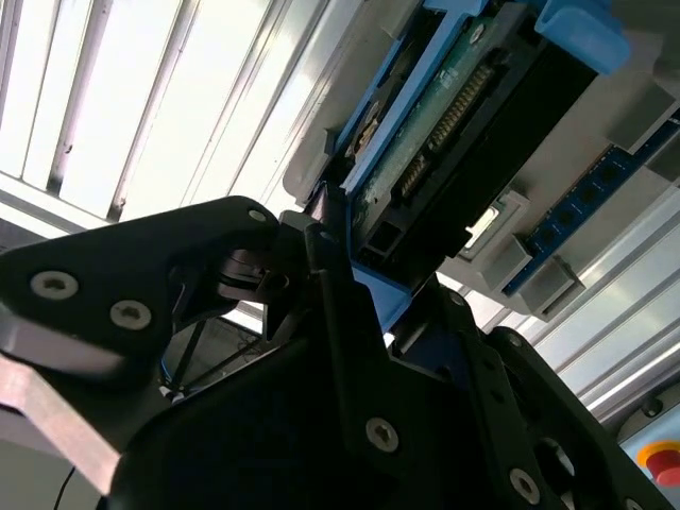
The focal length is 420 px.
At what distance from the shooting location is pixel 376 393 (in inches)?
2.81

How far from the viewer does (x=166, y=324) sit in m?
0.070

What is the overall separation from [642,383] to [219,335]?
127.8 centimetres

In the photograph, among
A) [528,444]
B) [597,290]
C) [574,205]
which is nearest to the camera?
[528,444]

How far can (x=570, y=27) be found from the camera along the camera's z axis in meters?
0.089

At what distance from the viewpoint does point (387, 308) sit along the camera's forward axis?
12.9cm

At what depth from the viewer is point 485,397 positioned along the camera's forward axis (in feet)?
0.271

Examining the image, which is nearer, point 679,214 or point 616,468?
point 616,468

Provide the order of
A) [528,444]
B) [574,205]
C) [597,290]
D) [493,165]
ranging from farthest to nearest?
[597,290] → [574,205] → [493,165] → [528,444]

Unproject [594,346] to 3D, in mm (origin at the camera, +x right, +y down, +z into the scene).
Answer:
(208, 76, 338)

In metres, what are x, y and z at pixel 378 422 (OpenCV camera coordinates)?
(0.006, 0.027, 0.066)

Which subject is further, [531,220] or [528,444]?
[531,220]

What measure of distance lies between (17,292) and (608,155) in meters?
0.278

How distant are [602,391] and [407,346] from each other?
0.334 m

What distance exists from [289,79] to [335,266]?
0.549 feet

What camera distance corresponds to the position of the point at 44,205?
0.917 feet

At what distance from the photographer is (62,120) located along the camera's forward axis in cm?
25.1

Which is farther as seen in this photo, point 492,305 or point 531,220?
point 492,305

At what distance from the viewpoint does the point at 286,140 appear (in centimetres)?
25.5

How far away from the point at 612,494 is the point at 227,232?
0.095 meters

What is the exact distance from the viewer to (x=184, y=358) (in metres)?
1.192

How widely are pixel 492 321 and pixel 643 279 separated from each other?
0.361 ft

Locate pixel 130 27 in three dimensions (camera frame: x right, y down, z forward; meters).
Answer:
(-0.112, -0.121, 0.224)
